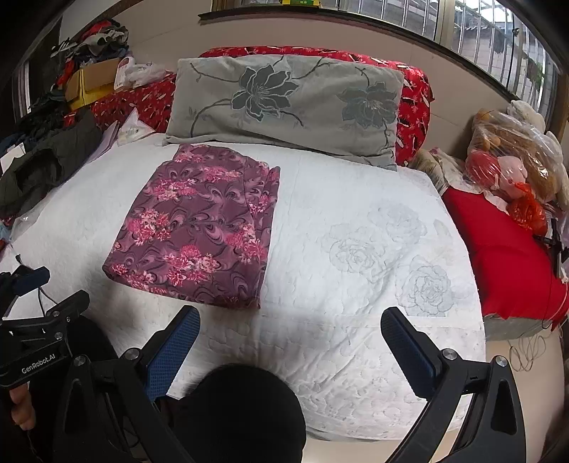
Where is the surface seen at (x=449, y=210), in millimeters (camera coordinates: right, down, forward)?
(545, -105, 579)

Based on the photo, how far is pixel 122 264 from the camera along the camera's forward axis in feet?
0.707

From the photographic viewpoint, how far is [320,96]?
43.6 cm

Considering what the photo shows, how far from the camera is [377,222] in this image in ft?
1.186

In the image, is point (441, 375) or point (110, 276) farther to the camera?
point (110, 276)

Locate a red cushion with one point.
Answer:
(505,256)

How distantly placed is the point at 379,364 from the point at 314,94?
551 millimetres

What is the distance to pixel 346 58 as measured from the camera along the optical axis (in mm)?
435

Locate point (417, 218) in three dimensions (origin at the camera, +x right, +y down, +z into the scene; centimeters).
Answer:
(26.3, -4.7, 38.4)

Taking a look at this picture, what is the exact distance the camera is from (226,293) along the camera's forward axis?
0.229 m

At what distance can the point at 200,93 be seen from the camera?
442 millimetres

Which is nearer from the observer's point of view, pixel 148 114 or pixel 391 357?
pixel 391 357

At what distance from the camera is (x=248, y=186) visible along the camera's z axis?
0.346 meters

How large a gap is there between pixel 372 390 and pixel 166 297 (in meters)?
0.287

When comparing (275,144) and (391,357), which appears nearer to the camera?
(391,357)

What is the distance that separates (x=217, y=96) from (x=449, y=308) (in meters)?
0.680

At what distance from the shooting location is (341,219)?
1.170ft

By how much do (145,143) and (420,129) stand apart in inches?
34.88
